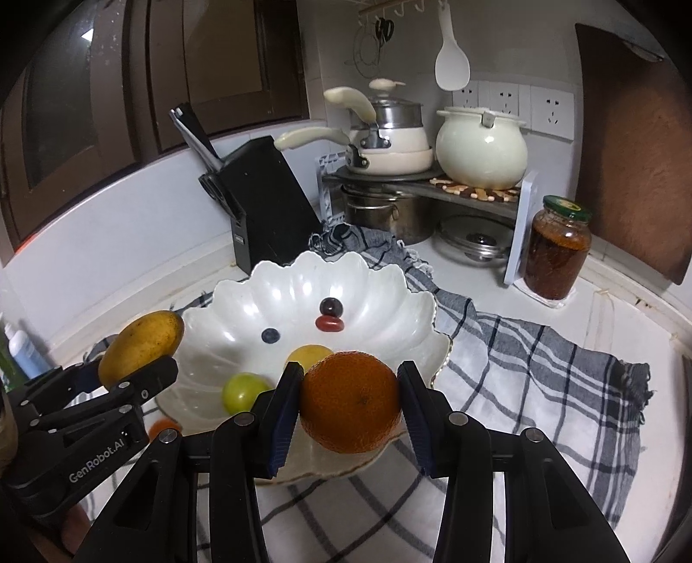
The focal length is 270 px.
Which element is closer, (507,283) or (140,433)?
(140,433)

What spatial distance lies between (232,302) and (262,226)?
15.6cm

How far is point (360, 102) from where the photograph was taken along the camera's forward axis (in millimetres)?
305

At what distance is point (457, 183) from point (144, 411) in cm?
56.2

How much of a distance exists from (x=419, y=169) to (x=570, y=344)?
0.371 metres

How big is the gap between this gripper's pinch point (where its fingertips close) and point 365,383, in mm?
30

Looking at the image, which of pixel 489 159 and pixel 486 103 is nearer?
pixel 489 159

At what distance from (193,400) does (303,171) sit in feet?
1.481

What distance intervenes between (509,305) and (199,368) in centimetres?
41.2

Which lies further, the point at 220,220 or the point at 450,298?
the point at 220,220

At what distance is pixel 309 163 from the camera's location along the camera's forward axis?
0.486 meters

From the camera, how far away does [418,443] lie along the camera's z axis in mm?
77

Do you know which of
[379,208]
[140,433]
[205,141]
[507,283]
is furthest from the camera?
[379,208]

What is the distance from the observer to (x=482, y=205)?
32.2cm

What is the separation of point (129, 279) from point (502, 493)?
0.626 m

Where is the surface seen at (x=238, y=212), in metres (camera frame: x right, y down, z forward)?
(-0.183, -0.140, 0.396)

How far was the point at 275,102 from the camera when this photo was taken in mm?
473

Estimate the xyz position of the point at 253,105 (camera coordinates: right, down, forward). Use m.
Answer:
(-0.211, -0.422, 0.447)

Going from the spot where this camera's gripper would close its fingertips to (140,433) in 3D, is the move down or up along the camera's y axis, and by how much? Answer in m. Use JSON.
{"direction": "down", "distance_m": 0.022}

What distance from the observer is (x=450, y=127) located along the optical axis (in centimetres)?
33.0

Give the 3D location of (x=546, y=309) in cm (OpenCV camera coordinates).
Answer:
(29.6, 1.7, 32.2)

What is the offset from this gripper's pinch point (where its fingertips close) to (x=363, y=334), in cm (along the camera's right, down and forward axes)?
(1.5, 0.7, 18.2)

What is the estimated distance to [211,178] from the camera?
32.8cm

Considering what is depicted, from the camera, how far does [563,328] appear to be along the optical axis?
287mm

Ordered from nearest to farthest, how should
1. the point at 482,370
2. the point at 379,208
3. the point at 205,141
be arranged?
the point at 482,370
the point at 205,141
the point at 379,208

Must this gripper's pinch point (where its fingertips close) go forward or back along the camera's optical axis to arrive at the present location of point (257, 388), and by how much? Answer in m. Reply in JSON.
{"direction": "forward", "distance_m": 0.084}

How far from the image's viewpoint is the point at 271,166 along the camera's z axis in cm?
37.4
